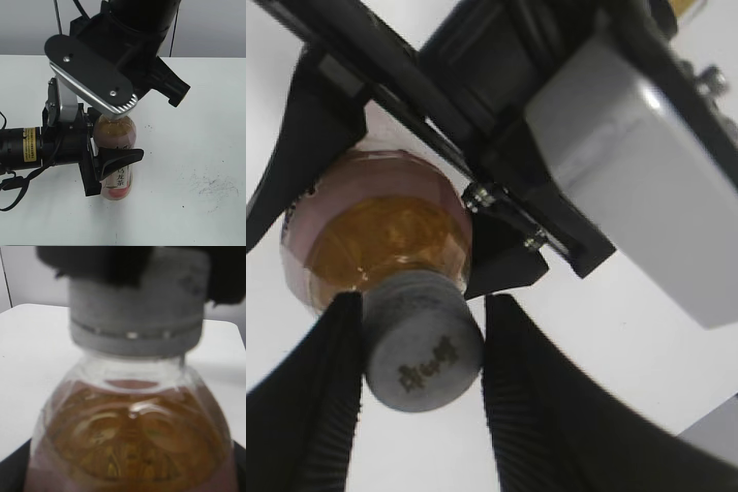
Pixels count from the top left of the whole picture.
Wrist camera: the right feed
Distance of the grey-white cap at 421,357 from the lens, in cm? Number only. 10.6
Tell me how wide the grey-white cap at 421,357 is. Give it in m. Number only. 0.025
